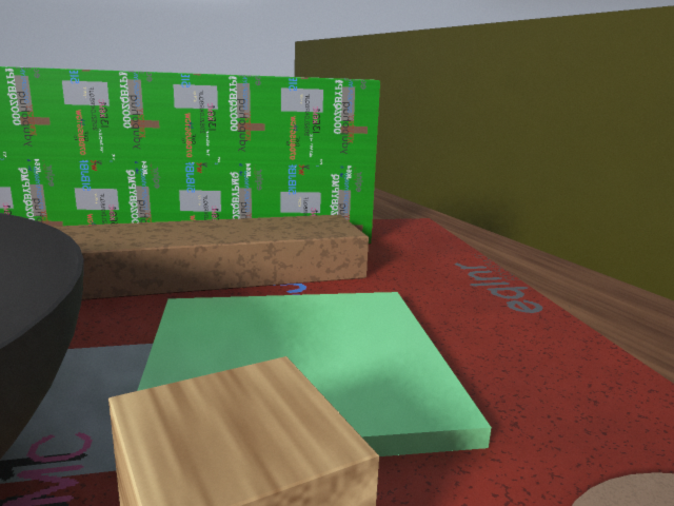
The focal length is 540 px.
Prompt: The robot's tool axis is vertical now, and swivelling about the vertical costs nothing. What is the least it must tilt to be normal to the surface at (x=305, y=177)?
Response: ~90 deg

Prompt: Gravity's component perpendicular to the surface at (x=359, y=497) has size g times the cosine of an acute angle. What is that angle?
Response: ~90 deg

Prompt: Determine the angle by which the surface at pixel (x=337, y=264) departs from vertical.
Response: ~0 deg

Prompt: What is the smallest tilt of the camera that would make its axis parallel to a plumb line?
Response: ~72 deg

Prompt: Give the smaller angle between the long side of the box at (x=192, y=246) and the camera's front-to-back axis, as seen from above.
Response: ~72 deg

